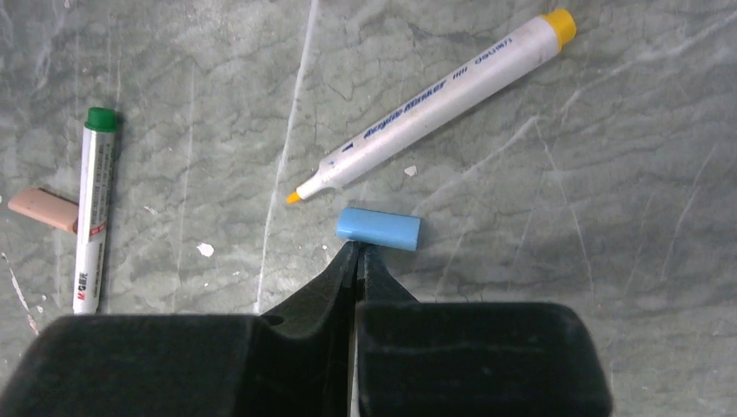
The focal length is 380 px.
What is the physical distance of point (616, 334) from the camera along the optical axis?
0.470 feet

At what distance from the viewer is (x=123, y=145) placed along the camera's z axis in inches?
6.28

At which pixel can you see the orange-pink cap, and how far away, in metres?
[42,209], 0.166 metres

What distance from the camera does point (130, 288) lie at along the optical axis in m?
0.182

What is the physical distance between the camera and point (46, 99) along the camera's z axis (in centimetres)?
16.0

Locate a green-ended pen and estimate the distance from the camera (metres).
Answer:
[90, 209], 0.161 metres

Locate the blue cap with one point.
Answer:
(380, 228)

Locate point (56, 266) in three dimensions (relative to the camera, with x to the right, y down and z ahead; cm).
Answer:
(-16.0, 3.0, 18.6)

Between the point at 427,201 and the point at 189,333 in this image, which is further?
the point at 427,201

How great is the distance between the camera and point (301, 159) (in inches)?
5.77

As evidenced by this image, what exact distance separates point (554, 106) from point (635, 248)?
5.9 cm

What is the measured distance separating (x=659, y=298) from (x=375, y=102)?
4.95 inches

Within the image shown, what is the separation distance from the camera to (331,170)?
134 mm

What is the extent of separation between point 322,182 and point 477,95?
6.1 centimetres

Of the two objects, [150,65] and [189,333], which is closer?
[189,333]

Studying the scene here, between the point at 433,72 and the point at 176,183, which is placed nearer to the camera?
the point at 433,72

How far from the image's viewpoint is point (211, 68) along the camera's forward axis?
14.3cm

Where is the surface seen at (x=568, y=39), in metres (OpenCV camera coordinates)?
(0.059, -0.051, 0.113)

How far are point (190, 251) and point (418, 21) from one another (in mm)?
135

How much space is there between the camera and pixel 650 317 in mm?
139
